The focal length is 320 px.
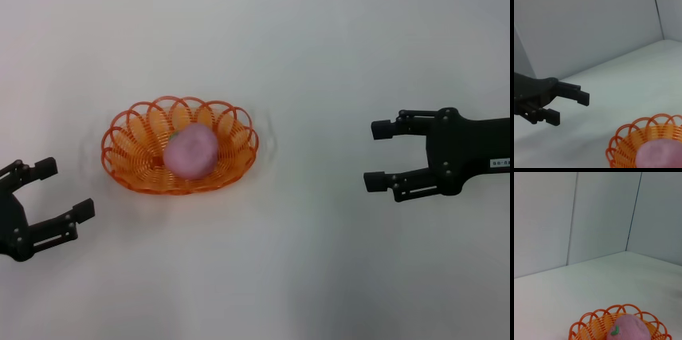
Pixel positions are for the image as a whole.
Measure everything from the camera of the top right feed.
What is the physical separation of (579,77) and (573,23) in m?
0.151

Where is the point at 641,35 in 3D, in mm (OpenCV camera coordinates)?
(132, -147, 970)

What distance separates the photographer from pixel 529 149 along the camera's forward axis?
0.576 metres

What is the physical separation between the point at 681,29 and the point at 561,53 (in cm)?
33.6

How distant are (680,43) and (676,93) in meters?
0.322

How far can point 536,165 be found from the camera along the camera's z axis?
51.8 centimetres

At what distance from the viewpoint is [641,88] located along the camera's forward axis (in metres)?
0.681

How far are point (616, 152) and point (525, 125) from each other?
313 mm

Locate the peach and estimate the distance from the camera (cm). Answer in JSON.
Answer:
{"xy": [663, 165], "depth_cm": 35.0}

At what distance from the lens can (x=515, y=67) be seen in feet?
3.597

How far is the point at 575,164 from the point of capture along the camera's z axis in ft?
1.597

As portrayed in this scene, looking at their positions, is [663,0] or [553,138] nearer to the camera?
[553,138]

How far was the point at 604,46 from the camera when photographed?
0.940 metres

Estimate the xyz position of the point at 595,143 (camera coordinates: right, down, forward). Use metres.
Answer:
(-0.004, 0.097, 0.526)

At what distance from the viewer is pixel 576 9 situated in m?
0.881

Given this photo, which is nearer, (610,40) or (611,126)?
(611,126)

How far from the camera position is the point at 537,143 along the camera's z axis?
0.587 metres
